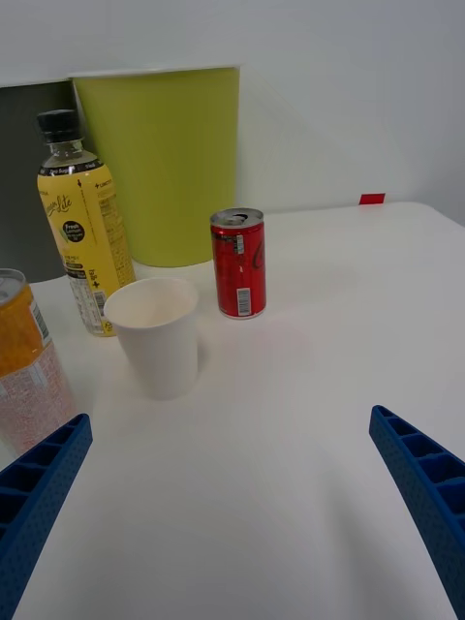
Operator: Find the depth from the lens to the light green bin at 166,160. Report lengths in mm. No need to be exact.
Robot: Approx. 435 millimeters.
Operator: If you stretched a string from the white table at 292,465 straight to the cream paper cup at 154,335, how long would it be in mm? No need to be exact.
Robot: Approx. 129 millimeters.
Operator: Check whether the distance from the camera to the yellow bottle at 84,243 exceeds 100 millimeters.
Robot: Yes.
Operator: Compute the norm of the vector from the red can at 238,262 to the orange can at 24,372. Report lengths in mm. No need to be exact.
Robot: Approx. 206 millimeters.
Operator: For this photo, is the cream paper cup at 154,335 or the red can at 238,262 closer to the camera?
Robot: The cream paper cup.
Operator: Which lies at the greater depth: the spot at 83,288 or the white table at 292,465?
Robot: The spot at 83,288.
